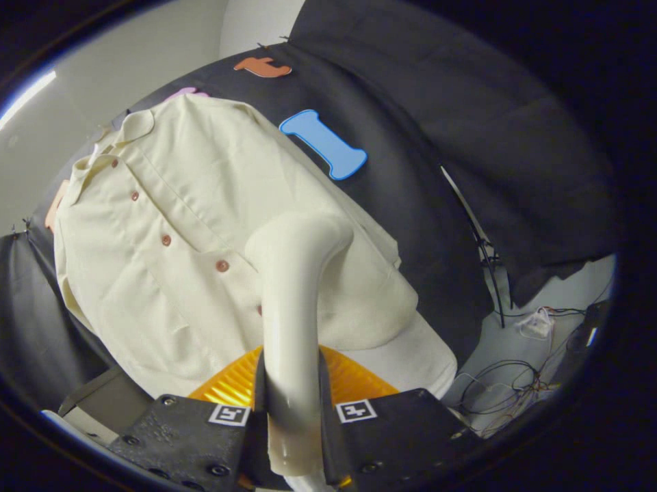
direct distance the spot at (243, 151)–the steamer handle at (293, 320):
9 inches
camera depth of the spot at (243, 151):
10 inches
camera range to the steamer handle at (293, 320):
5 inches
closer one (the spot at (111, 287), the spot at (342, 155)):
The spot at (111, 287)
the spot at (434, 113) camera range:
23 inches
distance from the spot at (125, 328) to the spot at (228, 210):
9 inches
the spot at (125, 328) distance from viewpoint:
7 inches
